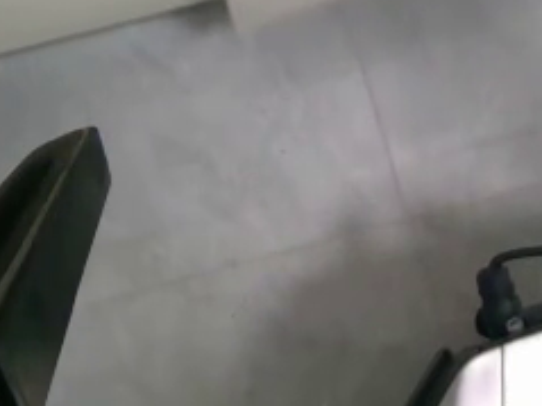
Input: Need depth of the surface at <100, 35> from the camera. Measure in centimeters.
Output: 72.2 cm.
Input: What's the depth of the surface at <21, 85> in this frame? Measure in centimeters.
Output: 71.7 cm.
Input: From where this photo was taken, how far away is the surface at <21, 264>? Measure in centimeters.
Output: 10.1 cm.
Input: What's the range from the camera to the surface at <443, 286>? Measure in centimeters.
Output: 68.5 cm.
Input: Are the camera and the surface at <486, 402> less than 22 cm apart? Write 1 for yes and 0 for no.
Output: 0
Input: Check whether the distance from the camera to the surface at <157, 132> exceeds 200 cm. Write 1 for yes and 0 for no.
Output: 0
